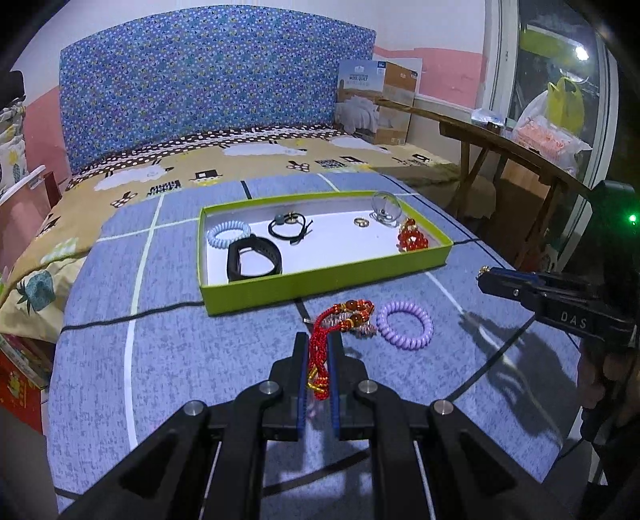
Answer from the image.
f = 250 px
Subtracting the depth of the green tray located at (320,282) from that of the blue patterned headboard located at (208,88) gives 28.4 inches.
Subtracting the depth of the spot at pixel (255,441) from that of the spot at pixel (400,376) gives 4.6 inches.
Subtracting the depth of the spot at pixel (329,437) from that of the spot at pixel (508,147) gives 8.5 inches.
Subtracting the depth of the spot at pixel (307,329) from that of the wooden bench located at (500,140) gives 5.8 inches.
Subtracting the depth of the spot at pixel (332,169) from that of the spot at pixel (298,123) gives 23.1 inches.
As the crow flies, the spot at pixel (298,123) to the wooden bench located at (500,140) is 51.2 inches.
